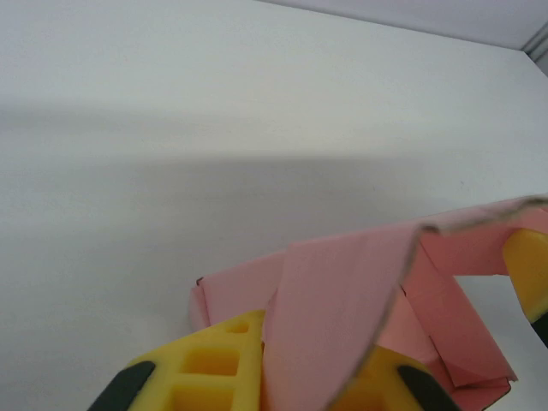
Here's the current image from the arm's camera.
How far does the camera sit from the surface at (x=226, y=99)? about 12 in
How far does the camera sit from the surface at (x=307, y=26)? about 16 in
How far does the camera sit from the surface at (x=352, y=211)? about 11 in
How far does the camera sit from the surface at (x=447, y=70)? about 18 in
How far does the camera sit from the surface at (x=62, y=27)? about 11 in
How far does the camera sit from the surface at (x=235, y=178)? about 10 in
